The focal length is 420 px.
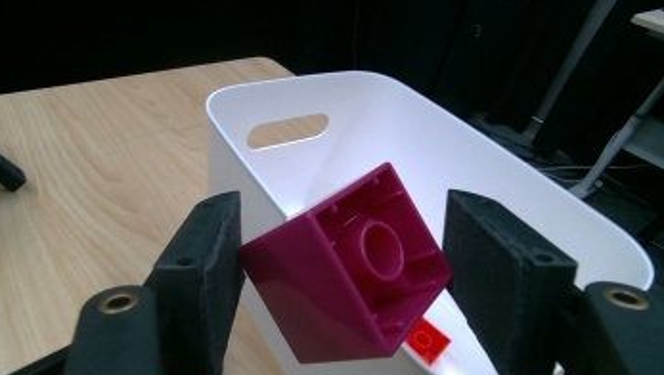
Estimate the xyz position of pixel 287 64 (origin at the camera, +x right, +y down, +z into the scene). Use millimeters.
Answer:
(-168, -466, 1567)

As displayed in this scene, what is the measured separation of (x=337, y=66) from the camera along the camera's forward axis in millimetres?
1652

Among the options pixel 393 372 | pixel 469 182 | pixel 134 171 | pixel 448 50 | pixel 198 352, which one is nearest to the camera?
pixel 198 352

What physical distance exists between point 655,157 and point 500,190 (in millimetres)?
1719

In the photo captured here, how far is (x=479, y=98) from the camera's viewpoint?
200.3 centimetres

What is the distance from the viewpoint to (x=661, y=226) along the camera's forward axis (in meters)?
1.346

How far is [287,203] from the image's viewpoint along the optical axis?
0.406 meters

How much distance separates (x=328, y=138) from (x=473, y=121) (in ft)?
6.203

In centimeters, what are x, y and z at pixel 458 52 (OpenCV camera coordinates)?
(46.8, -50.4, 158.3)

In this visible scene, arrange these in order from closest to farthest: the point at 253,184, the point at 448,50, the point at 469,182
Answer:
1. the point at 253,184
2. the point at 469,182
3. the point at 448,50

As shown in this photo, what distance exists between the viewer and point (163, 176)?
428mm

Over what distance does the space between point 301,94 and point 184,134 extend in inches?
8.51

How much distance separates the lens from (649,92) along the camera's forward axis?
1.696 m

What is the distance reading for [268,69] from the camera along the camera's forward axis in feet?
2.233

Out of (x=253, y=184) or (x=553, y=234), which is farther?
(x=553, y=234)

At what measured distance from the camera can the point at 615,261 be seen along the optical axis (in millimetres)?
255

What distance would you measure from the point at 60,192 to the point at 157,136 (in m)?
0.130

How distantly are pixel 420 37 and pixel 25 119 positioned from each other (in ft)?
4.464

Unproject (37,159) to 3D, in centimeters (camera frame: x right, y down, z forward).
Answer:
(-30.3, -2.9, 40.8)

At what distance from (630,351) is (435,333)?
0.933 ft

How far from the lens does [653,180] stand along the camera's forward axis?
5.800ft

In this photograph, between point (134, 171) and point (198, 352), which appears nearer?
point (198, 352)

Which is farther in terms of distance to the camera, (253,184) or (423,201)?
(423,201)
